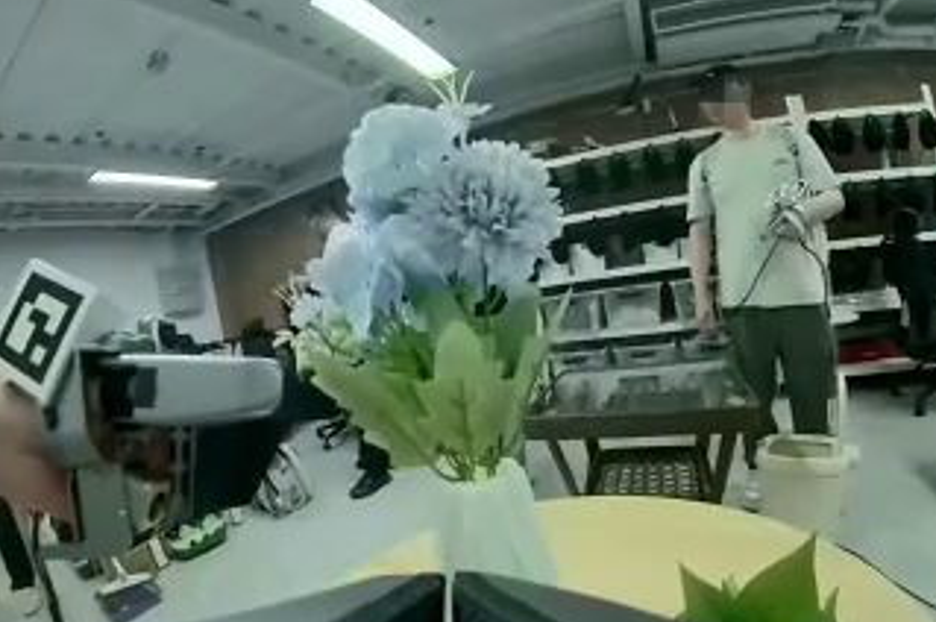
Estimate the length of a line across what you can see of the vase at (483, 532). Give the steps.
Real span ≈ 5.0 cm
Endpoints: (442, 544), (538, 518)
Span in pixels = sqrt((538 - 442)^2 + (544 - 518)^2) = 99 px
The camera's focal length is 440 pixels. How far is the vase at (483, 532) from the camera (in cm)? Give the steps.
Depth = focal length * real span / span in pixels = 440 * 5.0 / 99 = 22.2 cm
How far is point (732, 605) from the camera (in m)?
0.234
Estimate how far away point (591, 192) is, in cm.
296.9
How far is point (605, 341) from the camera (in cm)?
309.2
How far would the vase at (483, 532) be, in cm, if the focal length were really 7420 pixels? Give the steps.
Depth = focal length * real span / span in pixels = 7420 * 5.0 / 99 = 374.7 cm
